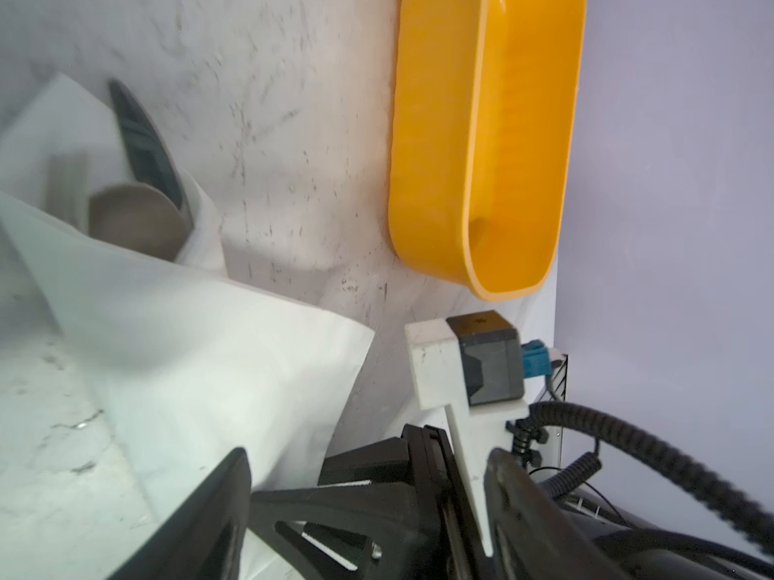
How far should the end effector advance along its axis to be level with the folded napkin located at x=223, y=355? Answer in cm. Around 6.2 cm to go.
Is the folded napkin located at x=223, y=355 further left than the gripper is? Yes.
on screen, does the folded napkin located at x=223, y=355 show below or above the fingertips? The folded napkin located at x=223, y=355 appears above the fingertips in the 2D image.
